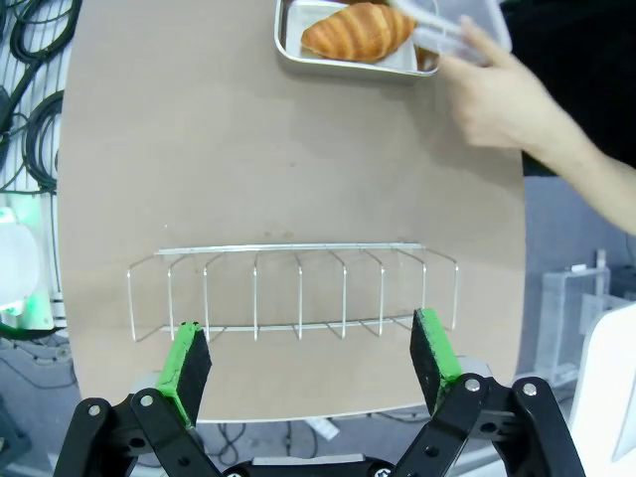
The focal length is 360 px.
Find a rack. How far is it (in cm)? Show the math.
Location: (415, 253)
Edges: (292, 243), (293, 331)
Apparent size = √((293 - 292)² + (331 - 243)²) = 88 px
Actual size ≈ 9.8 cm
Depth = focal length · actual size / apparent size = 360 · 9.8 / 88 = 40.1 cm
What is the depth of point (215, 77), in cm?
37.3
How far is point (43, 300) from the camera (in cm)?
46.9
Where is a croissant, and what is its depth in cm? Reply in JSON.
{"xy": [365, 32], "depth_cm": 34.7}
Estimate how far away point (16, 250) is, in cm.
41.9
